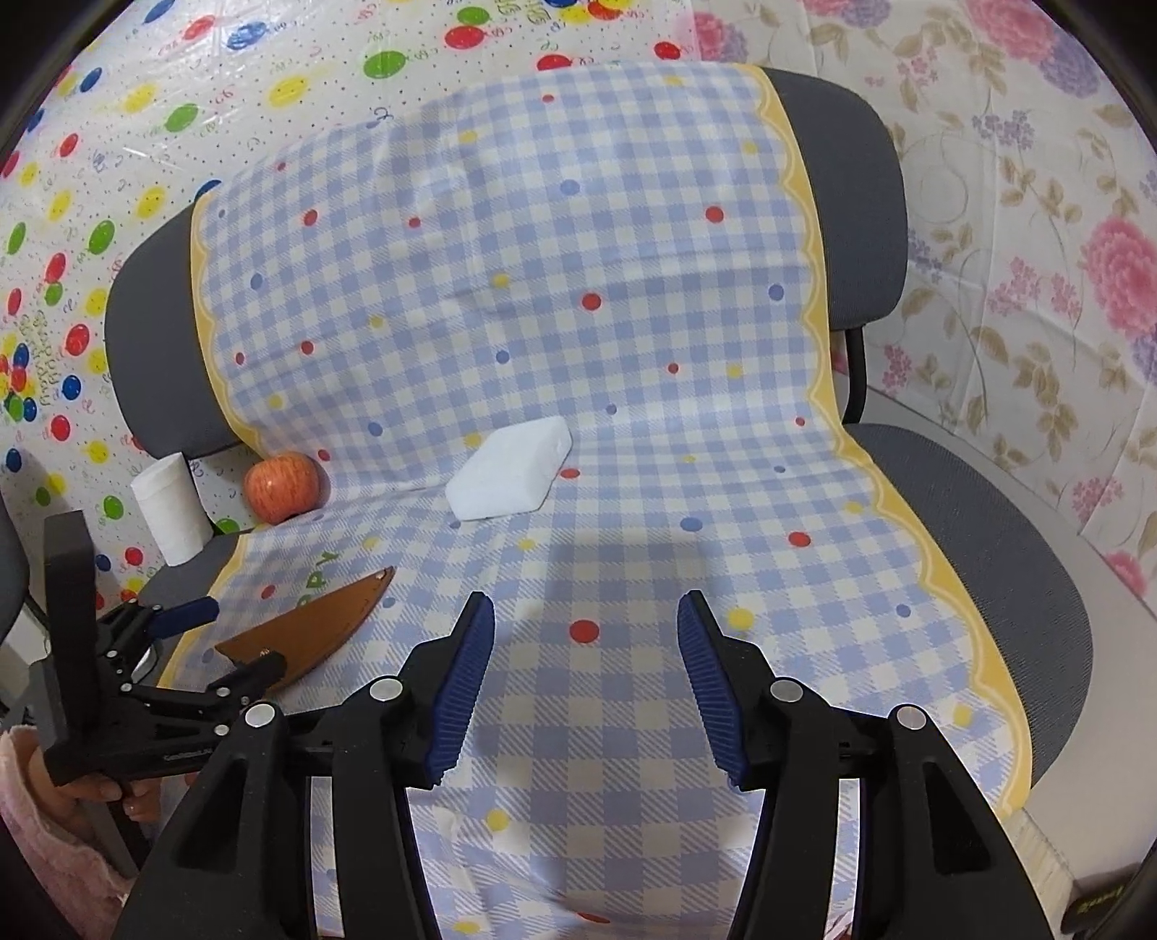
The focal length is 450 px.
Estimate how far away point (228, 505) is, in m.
0.520
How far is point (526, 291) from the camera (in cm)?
33.2
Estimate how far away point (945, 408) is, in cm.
39.8
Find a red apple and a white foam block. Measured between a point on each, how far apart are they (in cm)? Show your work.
Red apple: pixel (283, 487), depth: about 35.2 cm
White foam block: pixel (507, 478), depth: about 31.0 cm
Difference in the image plane: about 23.1 cm
Depth difference = 35.2 - 31.0 = 4.2 cm
Distance = sqrt(difference in the image plane^2 + depth difference^2) = sqrt(23.1^2 + 4.2^2) = 23.5 cm
